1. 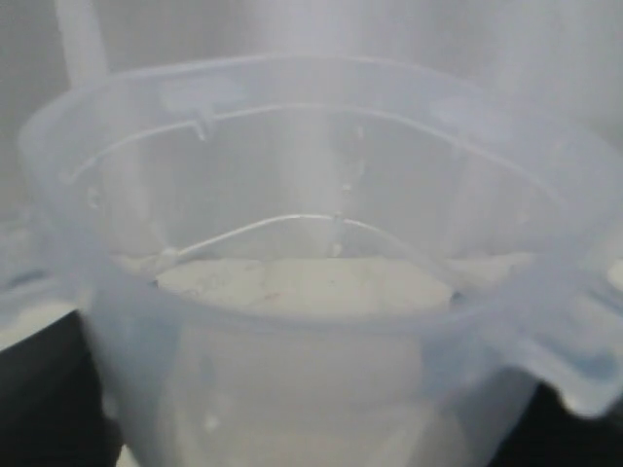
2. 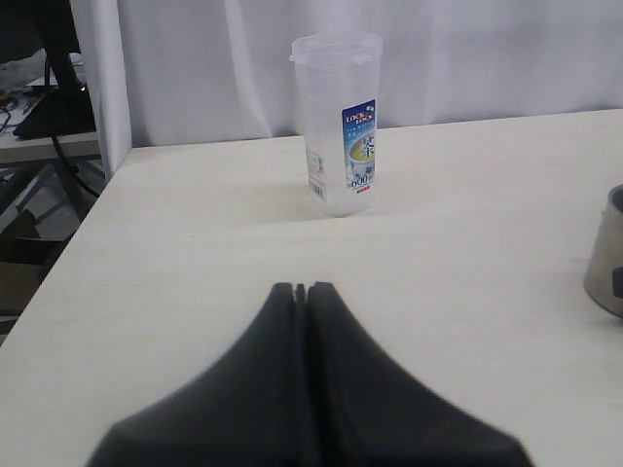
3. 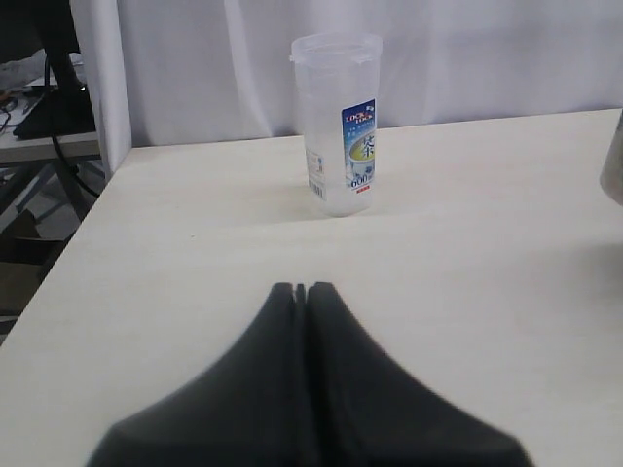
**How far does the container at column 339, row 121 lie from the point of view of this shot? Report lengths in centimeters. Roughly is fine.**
Approximately 44 cm.

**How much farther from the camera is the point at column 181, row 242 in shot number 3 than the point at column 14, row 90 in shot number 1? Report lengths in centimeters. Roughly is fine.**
20 cm.

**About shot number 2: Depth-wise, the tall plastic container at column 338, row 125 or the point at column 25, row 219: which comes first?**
The tall plastic container at column 338, row 125.

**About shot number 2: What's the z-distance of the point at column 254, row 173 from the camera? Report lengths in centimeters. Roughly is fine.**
Approximately 60 cm.

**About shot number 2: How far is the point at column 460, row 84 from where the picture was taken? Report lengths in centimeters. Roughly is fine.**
Approximately 66 cm.

